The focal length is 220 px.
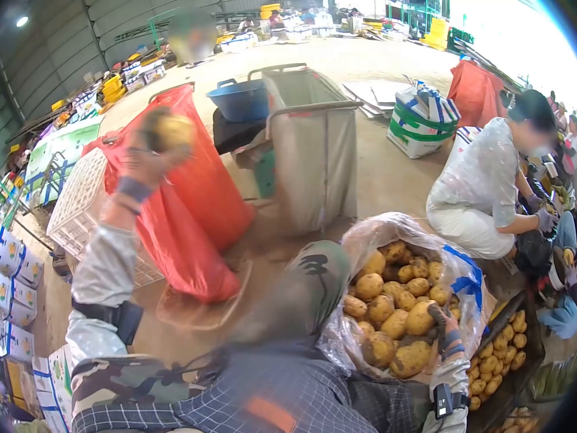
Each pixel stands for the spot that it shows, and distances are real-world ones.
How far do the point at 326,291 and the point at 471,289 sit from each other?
471 millimetres

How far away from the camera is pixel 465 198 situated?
702mm

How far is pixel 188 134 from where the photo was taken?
0.29 meters

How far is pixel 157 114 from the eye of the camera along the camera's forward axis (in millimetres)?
263

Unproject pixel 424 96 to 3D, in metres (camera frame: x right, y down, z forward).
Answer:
(0.872, -0.759, 1.068)

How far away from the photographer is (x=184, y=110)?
60.8 cm

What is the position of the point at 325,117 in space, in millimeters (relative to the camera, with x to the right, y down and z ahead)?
(87, -228, 475)

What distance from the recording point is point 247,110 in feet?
2.70

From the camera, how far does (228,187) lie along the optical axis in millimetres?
838

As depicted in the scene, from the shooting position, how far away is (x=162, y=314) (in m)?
0.81

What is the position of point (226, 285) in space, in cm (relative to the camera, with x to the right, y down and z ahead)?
(-25.9, 29.0, 87.6)

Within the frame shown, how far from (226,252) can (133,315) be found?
78.5 centimetres

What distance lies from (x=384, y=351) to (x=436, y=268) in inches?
16.14

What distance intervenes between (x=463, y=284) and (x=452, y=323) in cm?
17.8

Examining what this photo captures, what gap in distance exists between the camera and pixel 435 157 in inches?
51.42

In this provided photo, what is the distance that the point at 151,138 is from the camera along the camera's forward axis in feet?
0.88
